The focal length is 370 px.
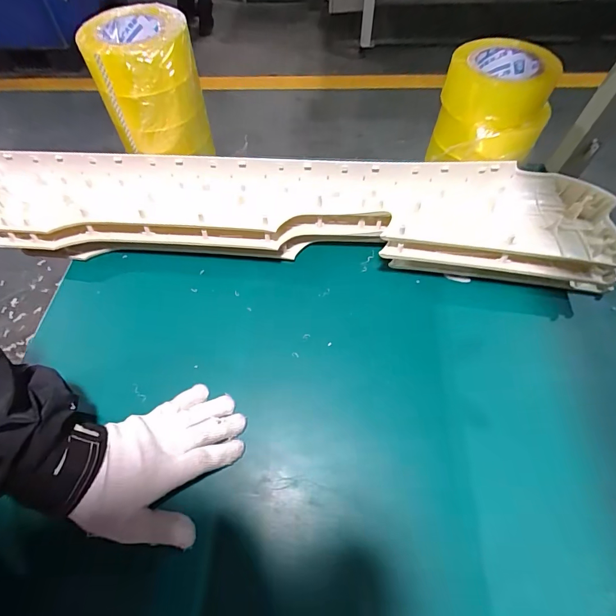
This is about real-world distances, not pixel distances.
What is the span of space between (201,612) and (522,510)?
364 millimetres

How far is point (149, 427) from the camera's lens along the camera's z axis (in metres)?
0.396

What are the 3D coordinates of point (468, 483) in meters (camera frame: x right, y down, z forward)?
(0.178, 0.197, 0.441)

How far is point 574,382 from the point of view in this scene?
45.9cm

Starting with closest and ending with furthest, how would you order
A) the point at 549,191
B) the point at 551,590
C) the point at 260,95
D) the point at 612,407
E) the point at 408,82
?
the point at 551,590, the point at 612,407, the point at 549,191, the point at 408,82, the point at 260,95

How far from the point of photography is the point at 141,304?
52.3cm

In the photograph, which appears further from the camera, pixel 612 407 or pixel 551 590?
pixel 612 407

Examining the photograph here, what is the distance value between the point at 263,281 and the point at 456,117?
0.339 m

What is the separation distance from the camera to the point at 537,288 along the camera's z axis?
0.527m

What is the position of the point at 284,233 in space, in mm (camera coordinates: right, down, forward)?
(-35, -109, 533)

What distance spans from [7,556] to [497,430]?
54.9 cm

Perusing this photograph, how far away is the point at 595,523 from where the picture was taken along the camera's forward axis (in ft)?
1.343

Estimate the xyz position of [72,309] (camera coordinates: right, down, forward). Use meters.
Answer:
(-0.343, 0.001, 0.510)

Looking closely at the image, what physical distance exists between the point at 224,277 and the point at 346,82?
1.926m

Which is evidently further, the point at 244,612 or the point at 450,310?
the point at 450,310

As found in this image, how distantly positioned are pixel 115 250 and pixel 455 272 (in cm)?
50.3

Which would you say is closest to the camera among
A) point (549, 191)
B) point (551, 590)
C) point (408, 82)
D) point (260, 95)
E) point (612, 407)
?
point (551, 590)

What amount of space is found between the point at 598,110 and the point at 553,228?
0.635 feet

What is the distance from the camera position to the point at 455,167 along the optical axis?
50.1 centimetres

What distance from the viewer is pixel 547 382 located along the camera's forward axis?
0.461 metres

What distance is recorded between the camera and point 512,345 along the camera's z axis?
48.7 centimetres

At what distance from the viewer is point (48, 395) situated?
0.345m

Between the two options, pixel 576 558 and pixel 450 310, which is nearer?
pixel 576 558
